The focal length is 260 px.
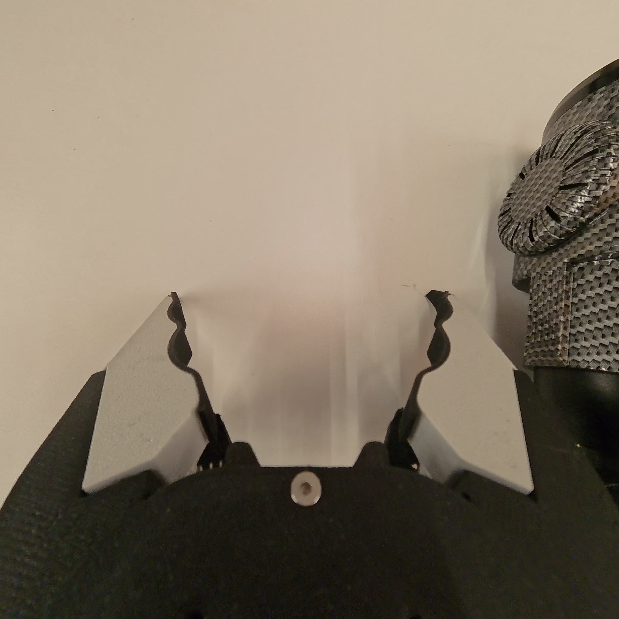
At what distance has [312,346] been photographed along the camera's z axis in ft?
0.46

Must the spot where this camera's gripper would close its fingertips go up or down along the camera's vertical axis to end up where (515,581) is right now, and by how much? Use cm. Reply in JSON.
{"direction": "down", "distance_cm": 5.6}

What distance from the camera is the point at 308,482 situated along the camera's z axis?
52 millimetres

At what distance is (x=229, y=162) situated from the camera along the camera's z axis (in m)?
0.16

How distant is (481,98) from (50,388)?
303 mm

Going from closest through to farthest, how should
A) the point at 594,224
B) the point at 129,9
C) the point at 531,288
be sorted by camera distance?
the point at 594,224
the point at 531,288
the point at 129,9

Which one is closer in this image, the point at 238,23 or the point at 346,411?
the point at 346,411

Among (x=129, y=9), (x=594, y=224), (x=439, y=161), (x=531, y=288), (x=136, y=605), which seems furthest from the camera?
(x=129, y=9)

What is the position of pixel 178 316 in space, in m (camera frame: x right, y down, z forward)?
(-0.060, 0.003, 0.118)

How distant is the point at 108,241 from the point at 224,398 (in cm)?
11.4

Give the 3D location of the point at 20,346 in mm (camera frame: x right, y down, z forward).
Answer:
(-157, 20, 141)

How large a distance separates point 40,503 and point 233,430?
0.09m

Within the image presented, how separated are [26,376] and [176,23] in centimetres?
24.2

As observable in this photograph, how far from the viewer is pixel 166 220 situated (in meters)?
0.15

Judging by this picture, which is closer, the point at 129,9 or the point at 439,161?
the point at 439,161

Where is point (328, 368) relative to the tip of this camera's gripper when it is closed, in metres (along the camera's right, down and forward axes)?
(0.010, 0.047, -0.014)

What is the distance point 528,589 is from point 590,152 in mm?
135

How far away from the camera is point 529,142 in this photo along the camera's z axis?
6.24 inches

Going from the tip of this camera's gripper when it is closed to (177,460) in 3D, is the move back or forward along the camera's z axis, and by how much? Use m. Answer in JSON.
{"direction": "back", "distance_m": 0.090}

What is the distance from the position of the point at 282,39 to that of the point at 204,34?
0.05m

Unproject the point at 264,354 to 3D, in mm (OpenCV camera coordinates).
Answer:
(-24, 24, 140)

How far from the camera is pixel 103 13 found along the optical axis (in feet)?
0.59

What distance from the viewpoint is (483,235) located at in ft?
0.49

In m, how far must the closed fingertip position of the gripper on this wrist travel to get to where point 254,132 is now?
0.10

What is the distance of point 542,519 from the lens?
49mm

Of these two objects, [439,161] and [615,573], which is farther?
[439,161]

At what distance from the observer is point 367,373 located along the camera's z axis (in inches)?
5.42
